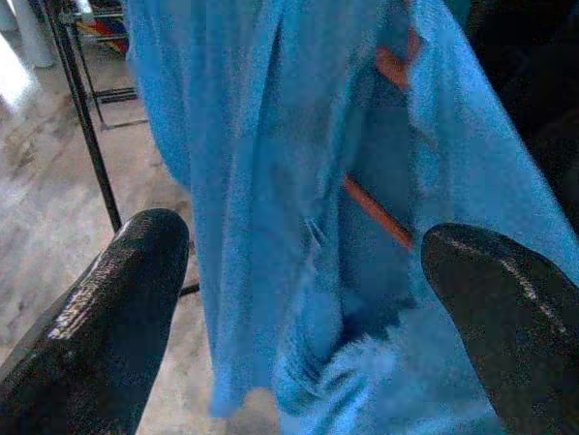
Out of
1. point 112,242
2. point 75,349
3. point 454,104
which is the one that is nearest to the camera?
point 75,349

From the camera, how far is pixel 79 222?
0.91m

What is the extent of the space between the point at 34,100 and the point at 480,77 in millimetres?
1326

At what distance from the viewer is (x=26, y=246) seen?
859 millimetres

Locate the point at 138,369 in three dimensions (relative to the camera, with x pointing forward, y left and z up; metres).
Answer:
(0.072, 0.027, -0.028)

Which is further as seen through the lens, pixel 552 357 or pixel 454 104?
pixel 454 104

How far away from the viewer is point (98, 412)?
61 millimetres

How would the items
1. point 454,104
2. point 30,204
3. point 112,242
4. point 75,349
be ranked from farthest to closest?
point 30,204
point 454,104
point 112,242
point 75,349

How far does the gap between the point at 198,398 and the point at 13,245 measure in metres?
0.53

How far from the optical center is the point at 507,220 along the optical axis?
102 mm

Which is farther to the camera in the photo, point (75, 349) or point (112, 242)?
point (112, 242)

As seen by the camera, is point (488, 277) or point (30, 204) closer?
point (488, 277)

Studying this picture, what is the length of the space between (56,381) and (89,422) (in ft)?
0.04

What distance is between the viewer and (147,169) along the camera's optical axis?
3.336 feet

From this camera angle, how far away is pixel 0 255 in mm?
842

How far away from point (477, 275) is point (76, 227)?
97.0cm

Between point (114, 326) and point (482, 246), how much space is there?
70mm

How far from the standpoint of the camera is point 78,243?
87.4 centimetres

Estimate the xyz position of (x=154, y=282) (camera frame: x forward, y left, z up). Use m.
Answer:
(0.077, 0.026, -0.013)

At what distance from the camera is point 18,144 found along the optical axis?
3.353ft

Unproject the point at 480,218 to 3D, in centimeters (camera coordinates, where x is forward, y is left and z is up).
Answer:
(10.8, -5.2, 0.0)

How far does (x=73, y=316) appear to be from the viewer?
6.0cm

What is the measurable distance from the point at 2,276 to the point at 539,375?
3.234ft
